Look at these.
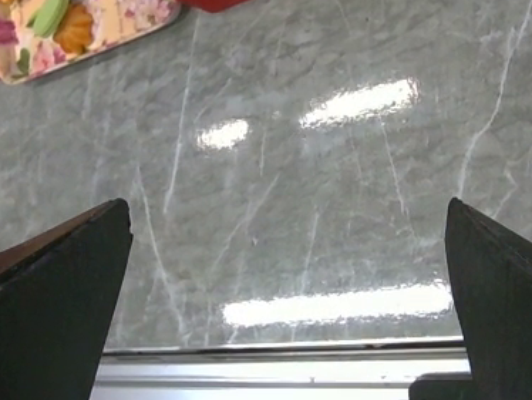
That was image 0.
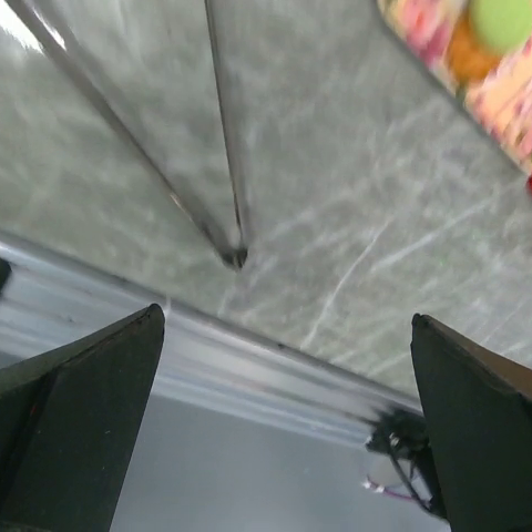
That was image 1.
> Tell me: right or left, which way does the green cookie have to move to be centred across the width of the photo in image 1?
Left
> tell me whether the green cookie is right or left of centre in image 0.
Left
